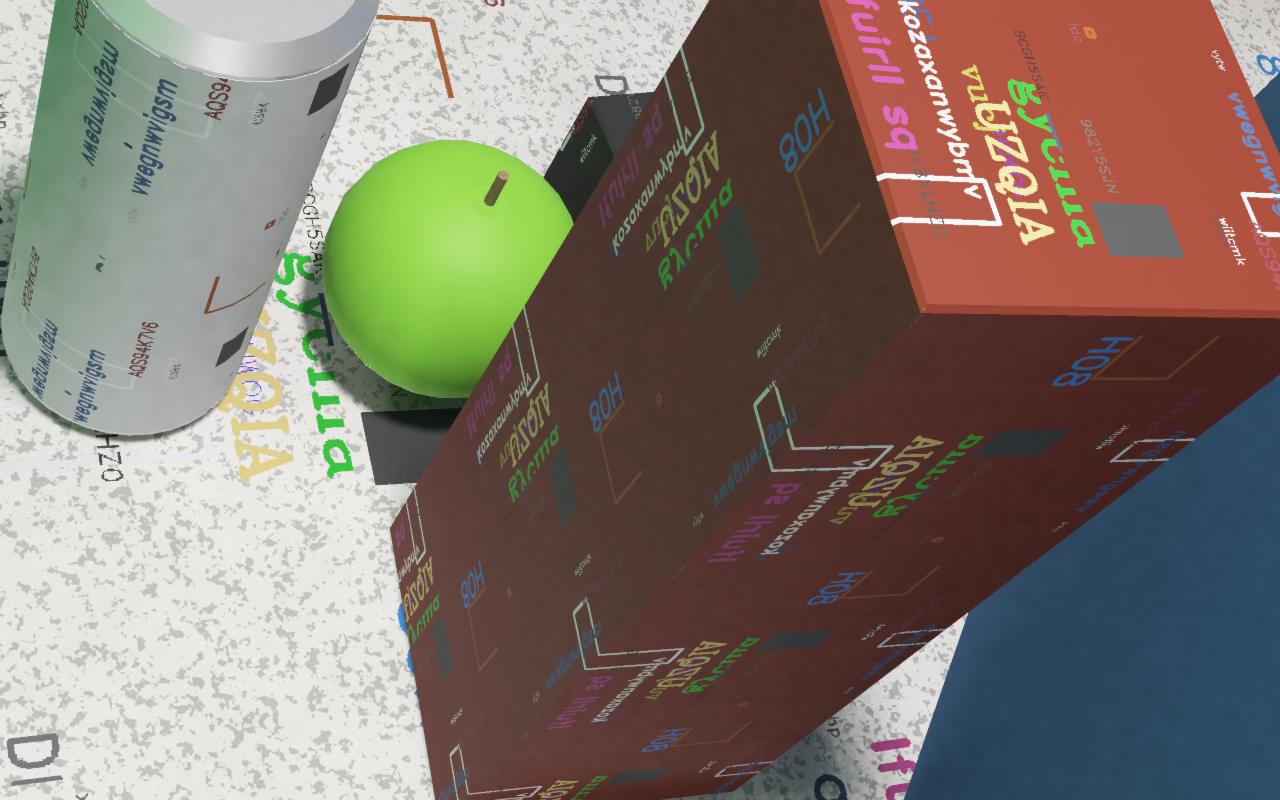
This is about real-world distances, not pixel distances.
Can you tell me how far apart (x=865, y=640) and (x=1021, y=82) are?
0.123 meters

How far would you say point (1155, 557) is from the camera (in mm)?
375

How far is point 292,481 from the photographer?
1.355 feet

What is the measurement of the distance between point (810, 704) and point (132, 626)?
0.468 ft

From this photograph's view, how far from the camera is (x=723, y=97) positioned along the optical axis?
26.6cm

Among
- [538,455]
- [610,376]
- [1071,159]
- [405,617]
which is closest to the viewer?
[1071,159]

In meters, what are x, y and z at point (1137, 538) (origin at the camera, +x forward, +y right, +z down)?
(0.389, 0.107, 0.030)

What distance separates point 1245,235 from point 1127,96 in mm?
25

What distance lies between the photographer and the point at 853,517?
0.277 m

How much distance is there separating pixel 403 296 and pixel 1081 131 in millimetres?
187

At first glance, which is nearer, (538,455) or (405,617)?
(538,455)

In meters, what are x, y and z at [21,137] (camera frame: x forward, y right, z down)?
(0.431, -0.147, -0.062)

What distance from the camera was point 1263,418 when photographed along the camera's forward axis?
0.364m

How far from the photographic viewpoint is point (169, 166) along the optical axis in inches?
12.54

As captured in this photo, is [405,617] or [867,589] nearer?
[867,589]

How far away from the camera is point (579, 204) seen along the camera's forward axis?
1.489 feet

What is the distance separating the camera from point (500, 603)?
1.152ft

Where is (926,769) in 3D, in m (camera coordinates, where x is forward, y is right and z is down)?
(0.429, 0.068, 0.087)

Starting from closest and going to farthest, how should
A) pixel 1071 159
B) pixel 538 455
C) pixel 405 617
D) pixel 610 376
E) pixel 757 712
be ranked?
1. pixel 1071 159
2. pixel 610 376
3. pixel 538 455
4. pixel 757 712
5. pixel 405 617

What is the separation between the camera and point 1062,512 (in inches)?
11.62

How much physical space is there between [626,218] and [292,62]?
62 millimetres

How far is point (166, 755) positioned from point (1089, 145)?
22.8cm
